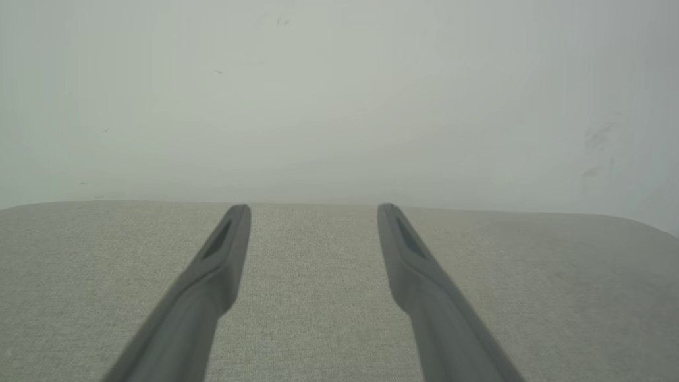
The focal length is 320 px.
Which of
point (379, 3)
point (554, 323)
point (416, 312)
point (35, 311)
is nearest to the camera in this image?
point (416, 312)

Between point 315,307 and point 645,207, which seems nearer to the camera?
point 315,307

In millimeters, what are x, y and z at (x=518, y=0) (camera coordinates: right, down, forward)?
(330, -351, 591)

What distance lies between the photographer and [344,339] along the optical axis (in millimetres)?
262

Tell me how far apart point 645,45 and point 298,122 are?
0.754 metres

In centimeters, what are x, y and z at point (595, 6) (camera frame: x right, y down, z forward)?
(49.9, -36.0, 62.0)

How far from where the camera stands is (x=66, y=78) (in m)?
0.522

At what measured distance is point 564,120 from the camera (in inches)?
28.29

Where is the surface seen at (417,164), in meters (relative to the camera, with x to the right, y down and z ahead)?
(0.169, -0.060, 0.700)

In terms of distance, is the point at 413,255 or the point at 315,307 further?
the point at 315,307

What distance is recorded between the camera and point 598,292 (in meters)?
0.353

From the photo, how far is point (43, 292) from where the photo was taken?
10.44 inches

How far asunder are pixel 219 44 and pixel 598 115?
2.673 feet

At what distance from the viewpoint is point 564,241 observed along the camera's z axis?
0.457m

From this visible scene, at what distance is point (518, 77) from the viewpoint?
656mm

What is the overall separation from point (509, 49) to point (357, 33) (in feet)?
0.999

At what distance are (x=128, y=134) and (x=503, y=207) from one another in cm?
83.0

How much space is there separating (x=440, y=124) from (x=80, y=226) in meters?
0.626

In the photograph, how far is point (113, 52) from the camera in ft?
1.693

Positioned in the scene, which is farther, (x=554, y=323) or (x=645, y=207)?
(x=645, y=207)

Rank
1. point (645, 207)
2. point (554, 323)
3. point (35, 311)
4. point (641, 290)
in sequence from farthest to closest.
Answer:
point (645, 207) > point (641, 290) > point (554, 323) > point (35, 311)

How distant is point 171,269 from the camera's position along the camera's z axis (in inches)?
12.18

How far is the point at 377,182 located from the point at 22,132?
69.0 cm
